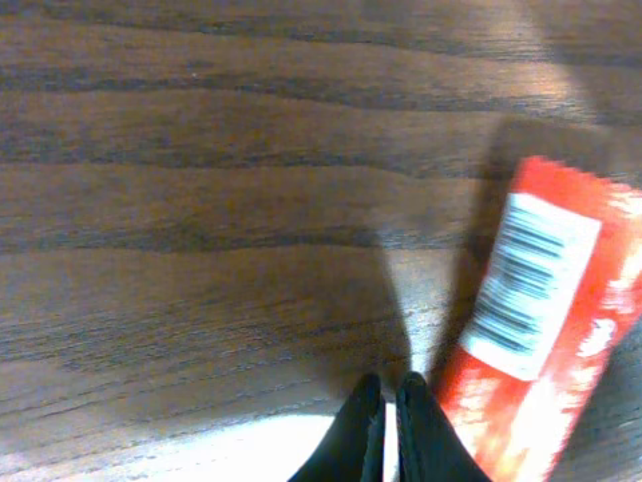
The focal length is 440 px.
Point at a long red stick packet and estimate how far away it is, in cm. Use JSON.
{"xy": [589, 232], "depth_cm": 8.4}
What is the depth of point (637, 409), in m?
0.126
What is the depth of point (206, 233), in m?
0.076
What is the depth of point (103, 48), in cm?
6.4
